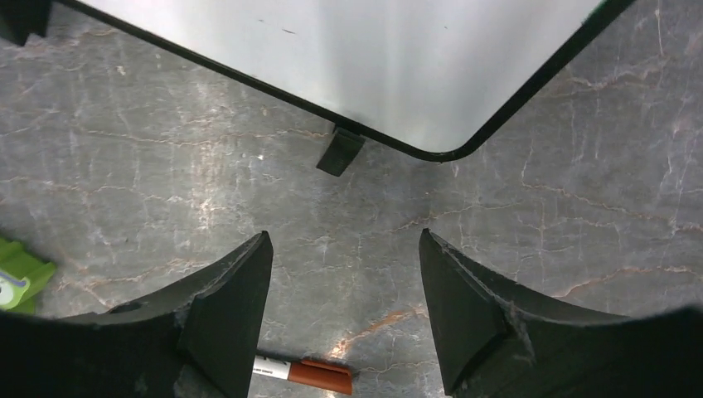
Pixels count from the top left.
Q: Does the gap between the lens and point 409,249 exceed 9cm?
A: yep
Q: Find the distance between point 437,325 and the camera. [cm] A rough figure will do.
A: approx. 12cm
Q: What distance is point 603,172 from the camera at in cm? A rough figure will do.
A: approx. 19cm
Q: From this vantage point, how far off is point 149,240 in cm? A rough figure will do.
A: approx. 21cm
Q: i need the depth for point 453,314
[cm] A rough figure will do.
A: approx. 10cm
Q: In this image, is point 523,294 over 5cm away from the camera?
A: yep
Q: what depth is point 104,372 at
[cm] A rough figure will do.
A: approx. 6cm
